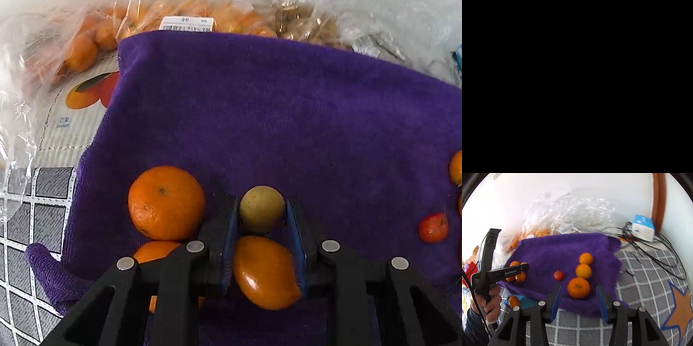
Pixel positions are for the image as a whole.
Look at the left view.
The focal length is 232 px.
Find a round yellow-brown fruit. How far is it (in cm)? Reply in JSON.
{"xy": [262, 209], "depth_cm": 10.6}
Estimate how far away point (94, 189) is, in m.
0.10
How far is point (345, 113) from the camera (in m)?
0.18
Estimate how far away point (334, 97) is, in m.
0.19
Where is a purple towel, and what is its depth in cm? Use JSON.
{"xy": [284, 116], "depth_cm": 17.1}
